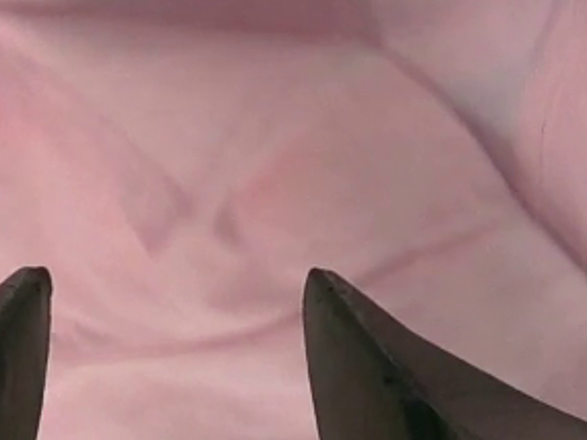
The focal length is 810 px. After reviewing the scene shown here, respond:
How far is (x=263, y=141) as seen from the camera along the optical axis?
0.251 meters

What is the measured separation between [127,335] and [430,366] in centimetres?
19.9

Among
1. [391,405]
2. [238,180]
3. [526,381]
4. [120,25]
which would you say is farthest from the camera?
[526,381]

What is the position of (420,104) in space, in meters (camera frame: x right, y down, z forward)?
(0.037, -0.034, 0.245)

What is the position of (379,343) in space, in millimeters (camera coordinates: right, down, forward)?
(11, 16, 107)

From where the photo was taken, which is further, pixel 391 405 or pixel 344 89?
pixel 344 89

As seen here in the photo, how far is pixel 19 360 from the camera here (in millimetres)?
117

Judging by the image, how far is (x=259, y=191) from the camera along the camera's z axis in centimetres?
25.8

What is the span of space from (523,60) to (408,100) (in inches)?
1.32

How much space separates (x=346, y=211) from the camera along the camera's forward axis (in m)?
0.261

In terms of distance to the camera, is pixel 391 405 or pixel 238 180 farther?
pixel 238 180

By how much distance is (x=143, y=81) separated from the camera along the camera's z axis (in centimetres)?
24.3

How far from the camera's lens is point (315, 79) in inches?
9.52

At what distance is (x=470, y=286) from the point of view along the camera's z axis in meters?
0.270

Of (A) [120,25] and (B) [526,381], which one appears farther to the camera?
(B) [526,381]

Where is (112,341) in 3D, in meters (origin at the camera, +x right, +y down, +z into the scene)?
(-0.065, 0.043, 0.285)

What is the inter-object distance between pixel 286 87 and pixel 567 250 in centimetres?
10.0

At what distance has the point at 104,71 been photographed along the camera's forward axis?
241 mm

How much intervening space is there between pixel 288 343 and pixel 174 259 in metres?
0.049

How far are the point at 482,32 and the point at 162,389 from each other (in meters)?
0.163

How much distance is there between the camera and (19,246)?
0.268 meters

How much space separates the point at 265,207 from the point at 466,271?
2.64 inches

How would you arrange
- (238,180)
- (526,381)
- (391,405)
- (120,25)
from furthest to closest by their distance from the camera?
(526,381) → (238,180) → (120,25) → (391,405)
